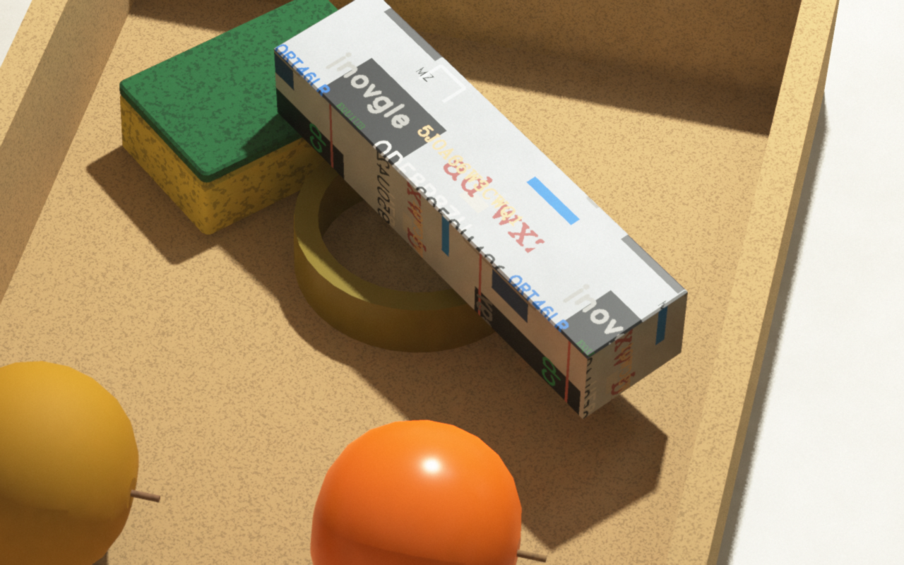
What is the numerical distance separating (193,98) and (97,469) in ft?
0.691

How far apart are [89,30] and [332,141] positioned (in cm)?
12.3

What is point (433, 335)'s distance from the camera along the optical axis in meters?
1.260

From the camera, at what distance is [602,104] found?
4.464 ft

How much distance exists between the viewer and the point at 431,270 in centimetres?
129.5

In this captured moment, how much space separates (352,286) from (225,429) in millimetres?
72

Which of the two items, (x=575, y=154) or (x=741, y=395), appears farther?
(x=575, y=154)

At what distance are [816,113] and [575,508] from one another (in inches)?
8.16

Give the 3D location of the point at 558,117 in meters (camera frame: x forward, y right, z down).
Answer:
(1.354, 0.043, -0.067)

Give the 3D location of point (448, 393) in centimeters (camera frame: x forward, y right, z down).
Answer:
(125.4, -0.1, 4.2)

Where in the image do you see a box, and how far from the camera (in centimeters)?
(480,204), 122.4 centimeters

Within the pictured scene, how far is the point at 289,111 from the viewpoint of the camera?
1288mm

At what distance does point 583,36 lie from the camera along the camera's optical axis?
53.78 inches

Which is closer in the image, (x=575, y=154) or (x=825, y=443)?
(x=825, y=443)

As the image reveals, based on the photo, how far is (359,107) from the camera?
49.22 inches

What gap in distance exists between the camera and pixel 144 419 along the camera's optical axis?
124.0 cm

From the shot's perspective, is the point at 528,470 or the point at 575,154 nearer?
the point at 528,470

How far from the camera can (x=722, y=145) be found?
1.347 metres
